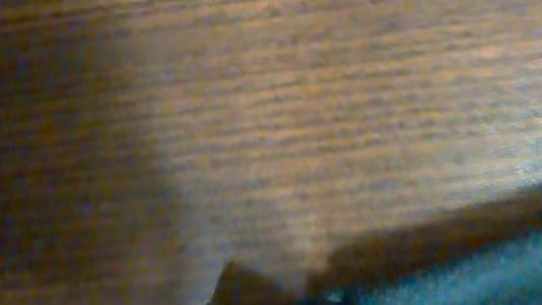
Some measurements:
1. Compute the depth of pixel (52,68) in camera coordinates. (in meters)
0.100 meters
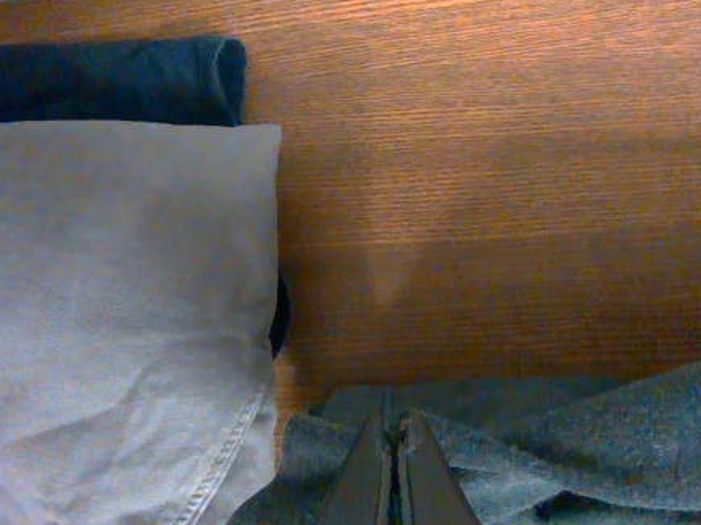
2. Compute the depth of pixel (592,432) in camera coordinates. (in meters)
0.169 meters
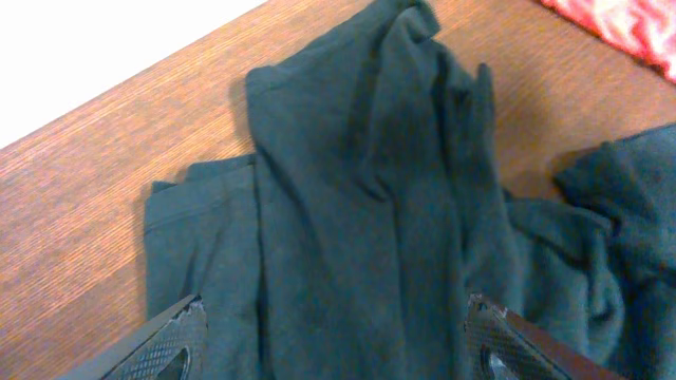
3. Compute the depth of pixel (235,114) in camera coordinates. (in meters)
0.290 meters
